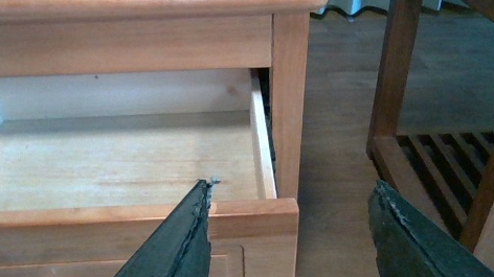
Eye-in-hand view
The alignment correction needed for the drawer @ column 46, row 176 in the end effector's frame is 24.0 cm to the left and 24.6 cm down.
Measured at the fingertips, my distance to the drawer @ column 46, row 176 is 44.8 cm.
